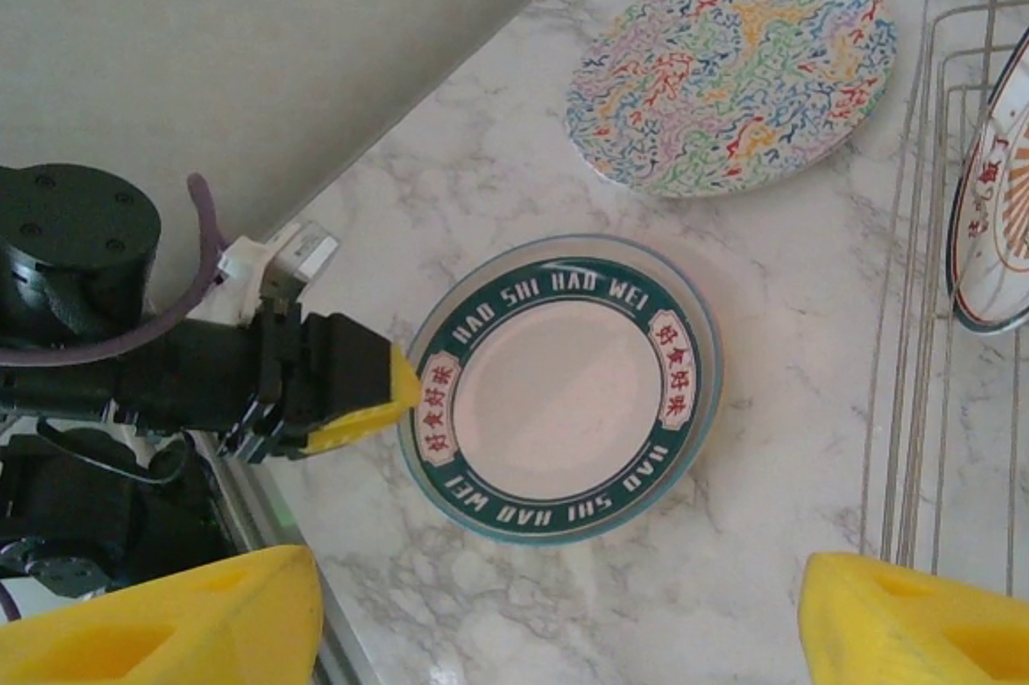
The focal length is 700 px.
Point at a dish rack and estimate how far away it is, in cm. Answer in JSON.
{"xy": [990, 452], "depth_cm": 35.9}
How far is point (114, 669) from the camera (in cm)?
7.2
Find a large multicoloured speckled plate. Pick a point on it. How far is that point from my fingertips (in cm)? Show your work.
Where the fingertips would meet: pixel (560, 584), depth ~ 9.3 cm
Large multicoloured speckled plate: pixel (730, 78), depth ~ 54.3 cm
Forward = object depth - fingertip depth = 54.3 - 9.3 = 45.0 cm
Right of the fingertips ~ 13.6 cm
Down from the fingertips ~ -22.1 cm
Distance = sqrt(forward**2 + right**2 + down**2) = sqrt(45.0**2 + 13.6**2 + (-22.1)**2) = 51.9 cm
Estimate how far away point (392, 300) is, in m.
0.577
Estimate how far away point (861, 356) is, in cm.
40.8
